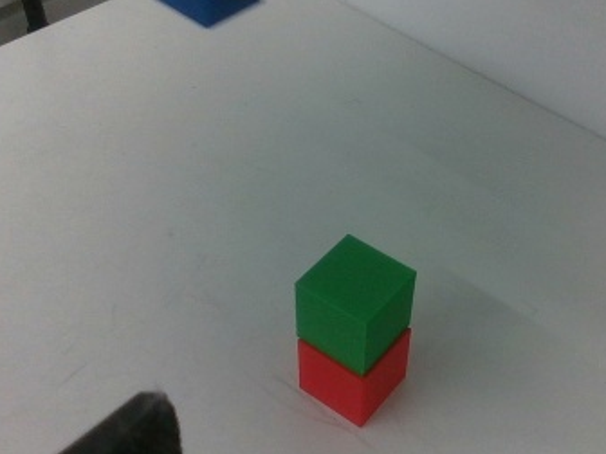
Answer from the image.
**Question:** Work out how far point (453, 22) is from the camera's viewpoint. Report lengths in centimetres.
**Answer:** Approximately 77.4 cm.

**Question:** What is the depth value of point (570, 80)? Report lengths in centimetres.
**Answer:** Close to 71.1 cm.

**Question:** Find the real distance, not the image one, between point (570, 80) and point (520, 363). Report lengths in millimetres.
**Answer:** Close to 297 mm.

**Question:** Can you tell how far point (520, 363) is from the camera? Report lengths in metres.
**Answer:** Roughly 0.538 m from the viewpoint.

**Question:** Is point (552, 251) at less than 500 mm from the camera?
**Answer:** nope

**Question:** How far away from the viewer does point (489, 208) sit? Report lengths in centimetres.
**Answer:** Close to 64.6 cm.

